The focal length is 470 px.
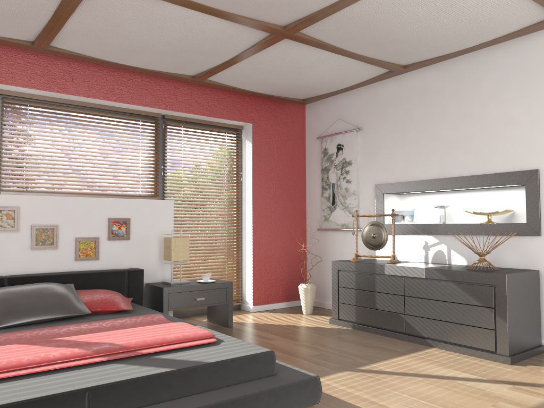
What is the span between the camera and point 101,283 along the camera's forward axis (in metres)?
3.95

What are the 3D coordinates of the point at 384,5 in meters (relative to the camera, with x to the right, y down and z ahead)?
(0.72, -1.27, 3.01)

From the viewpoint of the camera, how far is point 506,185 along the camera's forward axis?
12.6 ft

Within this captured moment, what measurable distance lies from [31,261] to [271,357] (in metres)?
2.43

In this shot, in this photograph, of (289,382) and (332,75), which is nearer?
(289,382)

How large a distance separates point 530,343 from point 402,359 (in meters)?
0.96

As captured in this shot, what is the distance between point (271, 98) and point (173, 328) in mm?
3184

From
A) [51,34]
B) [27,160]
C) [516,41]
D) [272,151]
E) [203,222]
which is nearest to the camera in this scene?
[51,34]

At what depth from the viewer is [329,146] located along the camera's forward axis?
544 cm

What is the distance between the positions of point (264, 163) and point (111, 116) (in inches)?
68.2

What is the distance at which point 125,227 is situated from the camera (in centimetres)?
429

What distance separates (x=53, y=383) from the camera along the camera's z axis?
190 centimetres

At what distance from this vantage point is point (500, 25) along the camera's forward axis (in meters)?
3.33

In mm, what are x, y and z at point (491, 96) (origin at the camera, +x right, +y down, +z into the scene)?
(1830, -896, 3925)

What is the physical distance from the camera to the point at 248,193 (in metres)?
5.33

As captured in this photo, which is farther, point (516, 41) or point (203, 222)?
point (203, 222)

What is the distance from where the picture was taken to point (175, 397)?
2.06m

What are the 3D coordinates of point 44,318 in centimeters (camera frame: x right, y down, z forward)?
(-148, 75, 307)

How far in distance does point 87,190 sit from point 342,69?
261cm

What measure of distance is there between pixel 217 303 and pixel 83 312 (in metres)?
1.35

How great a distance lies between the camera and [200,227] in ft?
16.6

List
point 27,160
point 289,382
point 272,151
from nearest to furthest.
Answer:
point 289,382
point 27,160
point 272,151

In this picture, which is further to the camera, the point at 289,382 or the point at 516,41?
the point at 516,41
